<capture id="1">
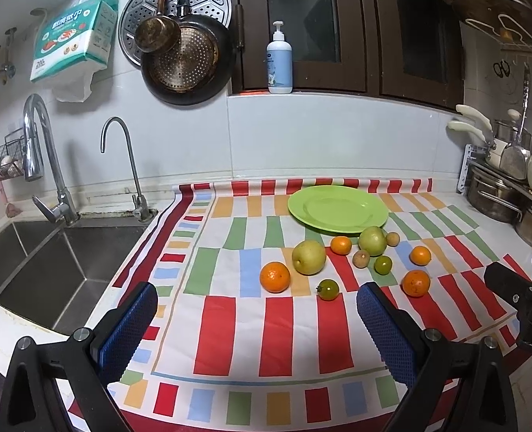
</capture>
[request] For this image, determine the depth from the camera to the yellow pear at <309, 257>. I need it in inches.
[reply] roughly 13 inches
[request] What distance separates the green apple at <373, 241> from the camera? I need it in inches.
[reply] roughly 14 inches
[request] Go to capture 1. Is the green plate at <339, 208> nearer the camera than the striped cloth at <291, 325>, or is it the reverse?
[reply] the striped cloth
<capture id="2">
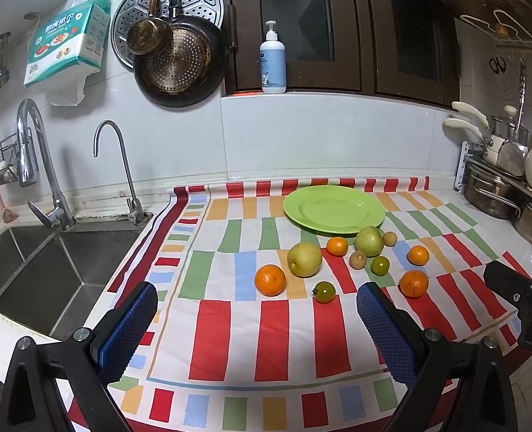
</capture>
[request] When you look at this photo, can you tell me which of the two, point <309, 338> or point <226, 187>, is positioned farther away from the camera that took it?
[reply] point <226, 187>
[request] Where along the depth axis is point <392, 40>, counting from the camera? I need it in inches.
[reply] roughly 19 inches
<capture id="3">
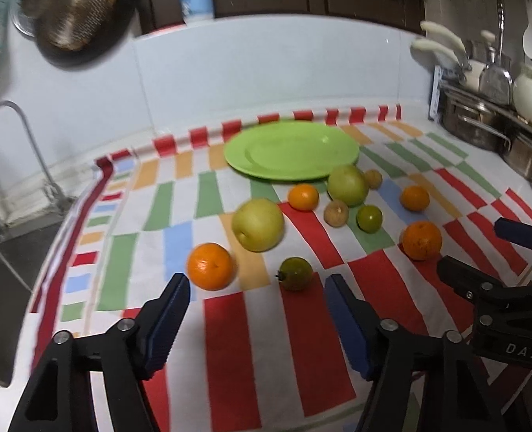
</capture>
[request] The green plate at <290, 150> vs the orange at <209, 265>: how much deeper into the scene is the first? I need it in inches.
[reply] roughly 8 inches
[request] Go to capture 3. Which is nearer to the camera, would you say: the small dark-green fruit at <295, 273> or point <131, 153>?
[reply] the small dark-green fruit at <295, 273>
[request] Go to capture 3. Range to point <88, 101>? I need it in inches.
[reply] roughly 13 inches
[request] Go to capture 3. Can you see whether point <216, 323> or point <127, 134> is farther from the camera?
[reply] point <127, 134>
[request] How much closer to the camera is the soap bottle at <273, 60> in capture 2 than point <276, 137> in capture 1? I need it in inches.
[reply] 4 inches
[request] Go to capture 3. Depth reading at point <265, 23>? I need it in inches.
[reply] roughly 14 inches
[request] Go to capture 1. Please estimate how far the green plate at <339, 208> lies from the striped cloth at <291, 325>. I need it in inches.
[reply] roughly 13 inches
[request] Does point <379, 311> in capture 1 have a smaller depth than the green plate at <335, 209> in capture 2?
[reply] yes
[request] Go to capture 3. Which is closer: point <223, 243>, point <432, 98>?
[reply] point <223, 243>
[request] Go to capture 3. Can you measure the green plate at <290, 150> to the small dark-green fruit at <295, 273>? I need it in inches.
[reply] roughly 10 inches
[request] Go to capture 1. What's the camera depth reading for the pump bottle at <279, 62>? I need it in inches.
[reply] roughly 19 inches
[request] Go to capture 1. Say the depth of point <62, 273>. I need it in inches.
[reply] roughly 19 inches
